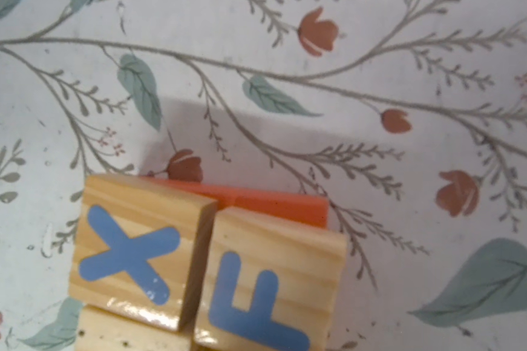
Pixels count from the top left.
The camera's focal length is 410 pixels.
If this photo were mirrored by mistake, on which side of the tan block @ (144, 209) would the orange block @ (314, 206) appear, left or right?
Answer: left
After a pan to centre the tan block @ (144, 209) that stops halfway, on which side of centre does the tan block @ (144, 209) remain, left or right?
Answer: left
